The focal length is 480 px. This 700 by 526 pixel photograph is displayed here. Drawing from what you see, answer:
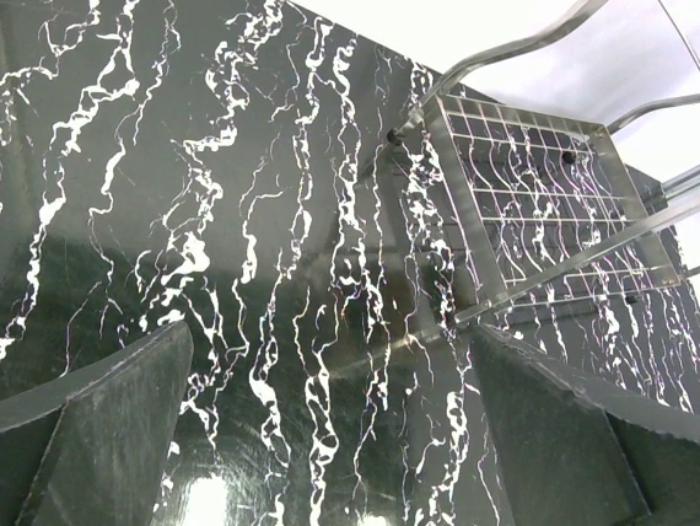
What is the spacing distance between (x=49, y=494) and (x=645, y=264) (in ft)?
2.858

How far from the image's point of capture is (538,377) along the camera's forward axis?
0.101 metres

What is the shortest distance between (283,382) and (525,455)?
1.160 feet

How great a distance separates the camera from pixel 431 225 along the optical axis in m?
0.614

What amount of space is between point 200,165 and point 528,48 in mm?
341

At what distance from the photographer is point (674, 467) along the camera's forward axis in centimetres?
6.1

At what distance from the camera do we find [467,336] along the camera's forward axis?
1.865 feet

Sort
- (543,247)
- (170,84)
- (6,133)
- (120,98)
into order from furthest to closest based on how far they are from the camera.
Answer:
(543,247), (170,84), (120,98), (6,133)

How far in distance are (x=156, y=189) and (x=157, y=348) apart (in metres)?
0.377

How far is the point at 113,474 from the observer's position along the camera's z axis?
0.093 m

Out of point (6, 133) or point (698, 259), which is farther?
point (698, 259)

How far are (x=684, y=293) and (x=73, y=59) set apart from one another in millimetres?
983

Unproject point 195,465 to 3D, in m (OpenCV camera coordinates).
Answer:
(-0.124, 0.163, 0.378)

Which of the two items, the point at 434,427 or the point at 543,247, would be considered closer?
the point at 434,427

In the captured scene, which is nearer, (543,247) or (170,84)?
(170,84)

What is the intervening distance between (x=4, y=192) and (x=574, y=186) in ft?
2.604

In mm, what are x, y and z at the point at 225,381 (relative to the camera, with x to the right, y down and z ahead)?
(-109, 104, 415)

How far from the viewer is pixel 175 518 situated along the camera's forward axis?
1.172 ft

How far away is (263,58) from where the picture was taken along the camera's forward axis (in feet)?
1.937

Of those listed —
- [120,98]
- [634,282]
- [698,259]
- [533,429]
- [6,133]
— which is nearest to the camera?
[533,429]

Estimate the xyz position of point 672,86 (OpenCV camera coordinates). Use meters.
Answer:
(0.513, -0.281, 0.768)

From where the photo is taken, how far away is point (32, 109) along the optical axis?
0.428 meters

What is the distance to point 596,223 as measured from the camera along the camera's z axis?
0.803 m
